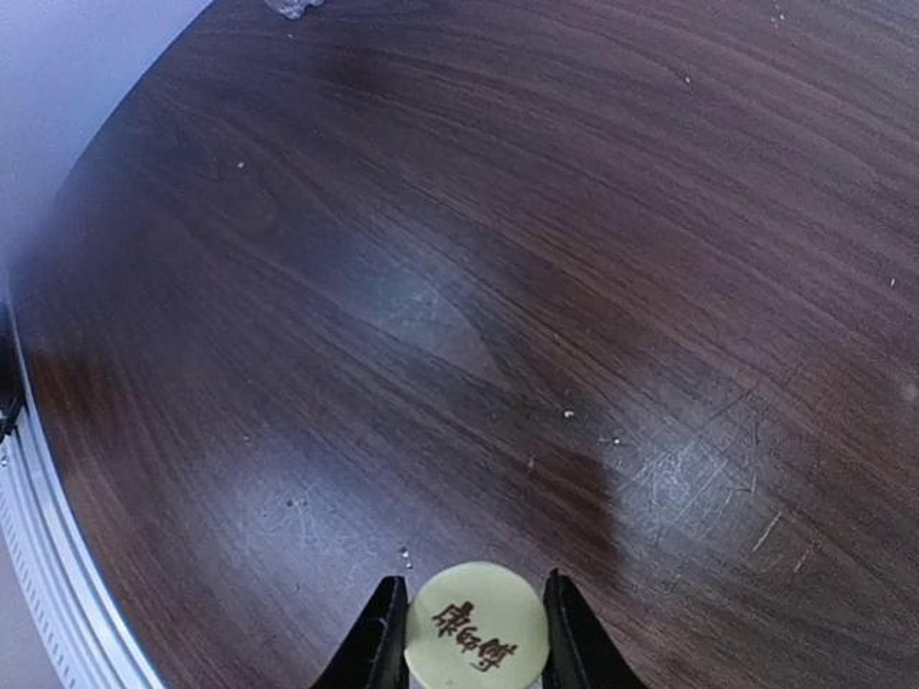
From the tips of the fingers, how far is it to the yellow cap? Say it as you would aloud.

One centimetre

